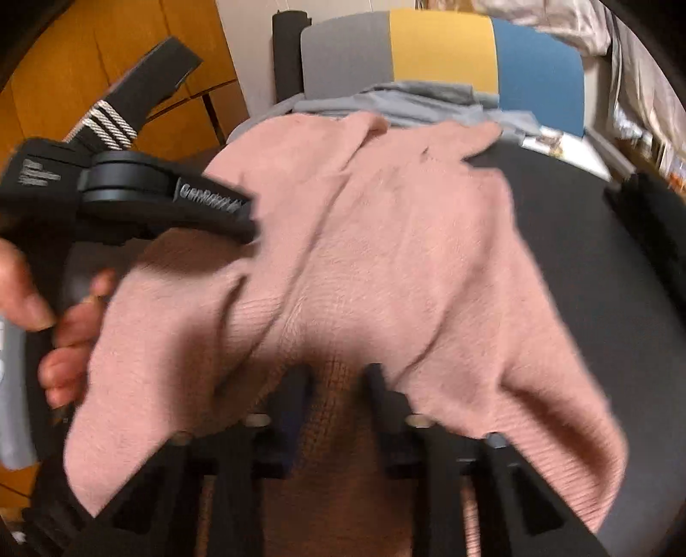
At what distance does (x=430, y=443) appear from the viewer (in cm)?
6.4

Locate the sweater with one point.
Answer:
[386, 266]

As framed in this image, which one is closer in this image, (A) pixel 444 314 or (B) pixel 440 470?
(B) pixel 440 470

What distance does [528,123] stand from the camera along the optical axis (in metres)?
0.510

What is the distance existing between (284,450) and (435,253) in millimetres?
139

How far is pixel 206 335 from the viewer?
118 millimetres

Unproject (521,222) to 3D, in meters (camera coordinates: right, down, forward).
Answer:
(0.189, -0.078, 0.214)

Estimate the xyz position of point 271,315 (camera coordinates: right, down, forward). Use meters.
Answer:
(-0.035, 0.009, 0.135)

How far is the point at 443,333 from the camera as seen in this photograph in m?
0.128

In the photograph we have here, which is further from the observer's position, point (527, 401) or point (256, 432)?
point (527, 401)

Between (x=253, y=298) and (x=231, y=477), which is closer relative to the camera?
(x=231, y=477)

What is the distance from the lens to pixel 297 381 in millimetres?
93

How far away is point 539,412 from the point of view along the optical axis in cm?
9.6

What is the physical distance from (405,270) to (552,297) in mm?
133

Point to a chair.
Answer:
[441,51]

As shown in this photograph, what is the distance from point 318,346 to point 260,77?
163.3cm

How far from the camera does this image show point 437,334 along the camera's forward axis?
129 millimetres

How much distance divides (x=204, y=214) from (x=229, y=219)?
19mm

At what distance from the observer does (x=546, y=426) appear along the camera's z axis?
0.299ft
